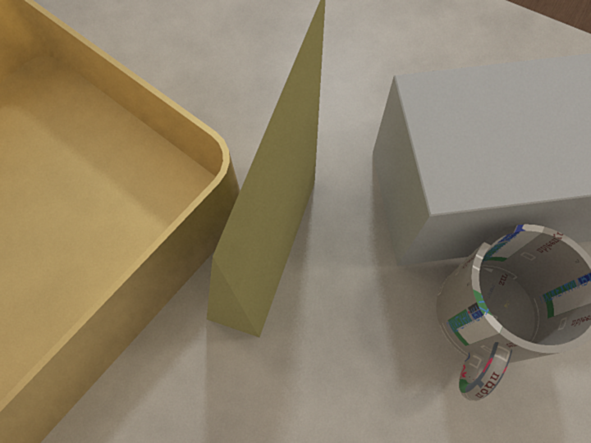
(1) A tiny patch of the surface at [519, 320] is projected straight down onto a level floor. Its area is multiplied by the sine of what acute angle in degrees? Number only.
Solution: 90
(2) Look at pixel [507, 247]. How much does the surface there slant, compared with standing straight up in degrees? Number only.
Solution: 0
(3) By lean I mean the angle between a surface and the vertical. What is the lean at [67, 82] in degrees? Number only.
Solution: 90
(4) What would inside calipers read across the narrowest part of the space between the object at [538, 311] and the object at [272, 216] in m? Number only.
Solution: 0.111
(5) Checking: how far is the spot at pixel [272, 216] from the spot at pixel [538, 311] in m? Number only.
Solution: 0.210
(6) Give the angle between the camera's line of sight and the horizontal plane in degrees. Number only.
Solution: 68
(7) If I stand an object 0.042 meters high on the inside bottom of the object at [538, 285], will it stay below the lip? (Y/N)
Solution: Y
